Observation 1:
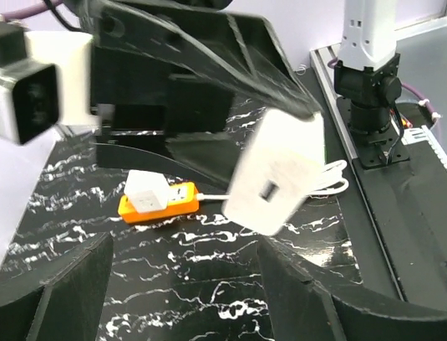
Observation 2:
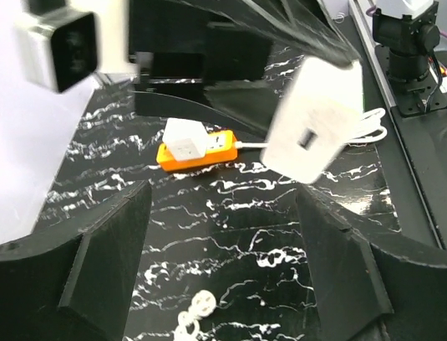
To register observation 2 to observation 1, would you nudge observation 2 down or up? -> down
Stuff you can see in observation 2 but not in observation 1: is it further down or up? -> down
